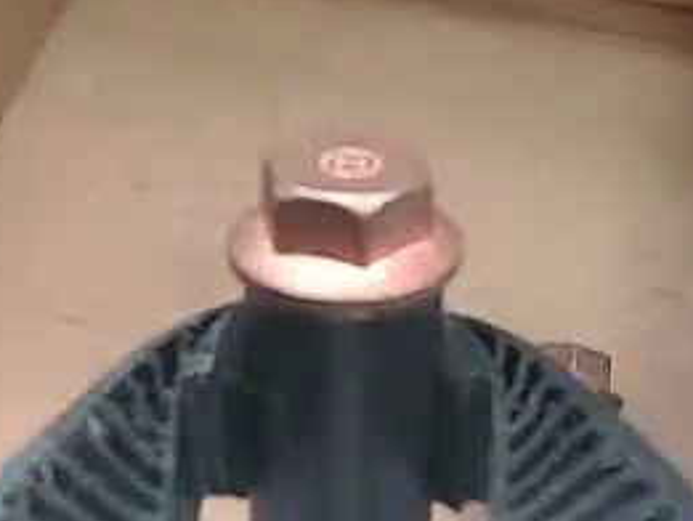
the copper bolt near [351, 224] range from camera: 0.104 m.
nearer the camera, the black sleeve near [343, 474] or the surface at [65, 261]: The black sleeve near [343, 474].
the surface at [293, 195] range from camera: 0.104 m.
range the black sleeve near [343, 474] to the copper bolt near [351, 224]: 0.025 m.
